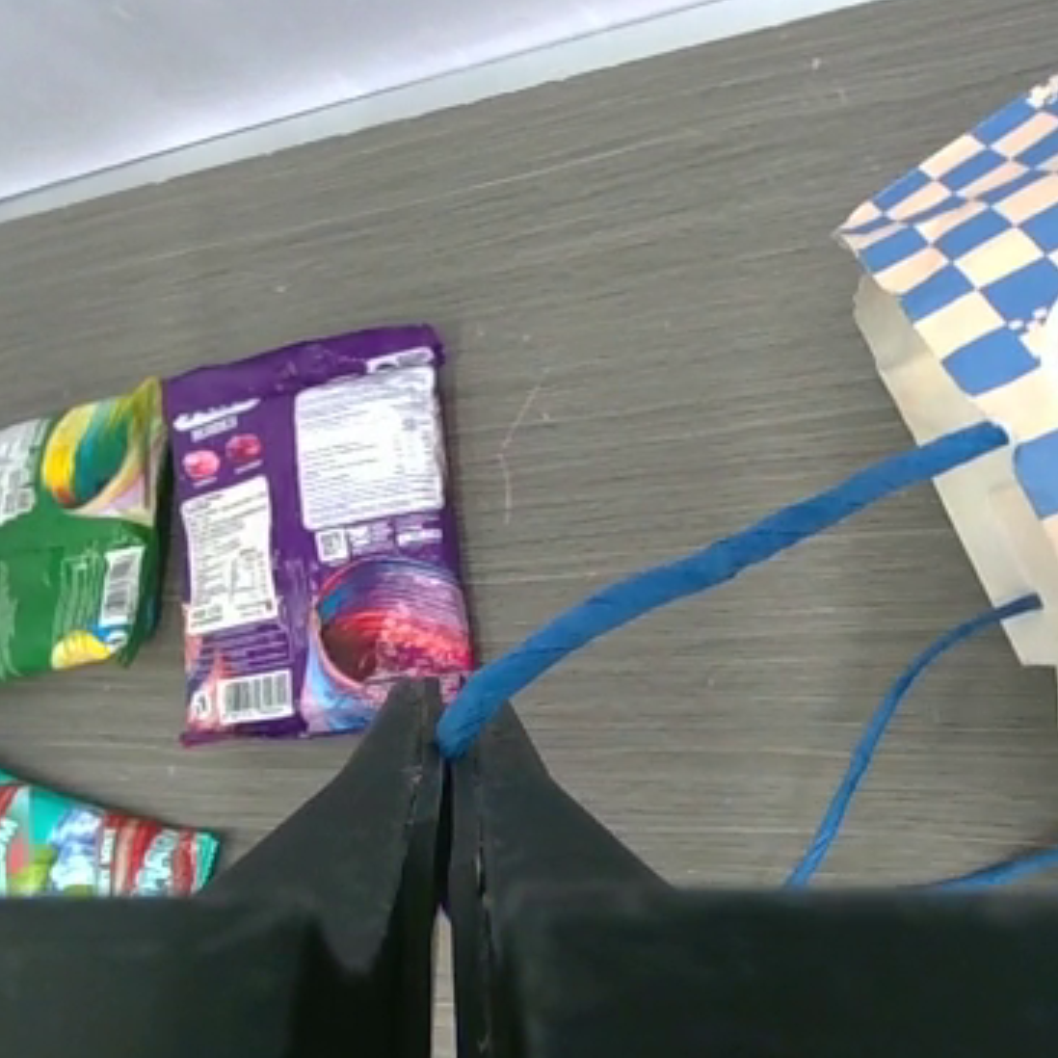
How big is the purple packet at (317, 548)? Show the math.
Physical size ≈ 16.0 cm
Opposite edges: (305, 341), (329, 733)
Apparent size = sqrt((329 - 305)^2 + (733 - 341)^2) = 393 px
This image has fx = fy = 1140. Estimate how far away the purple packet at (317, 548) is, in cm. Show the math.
Distance = focal length * physical size / apparent size = 1140 * 16.0 / 393 = 46.4 cm
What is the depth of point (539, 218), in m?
0.46
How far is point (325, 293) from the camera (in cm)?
50.6
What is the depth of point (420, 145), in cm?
49.6
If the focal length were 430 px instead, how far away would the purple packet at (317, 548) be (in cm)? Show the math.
Distance = focal length * physical size / apparent size = 430 * 16.0 / 393 = 17.5 cm
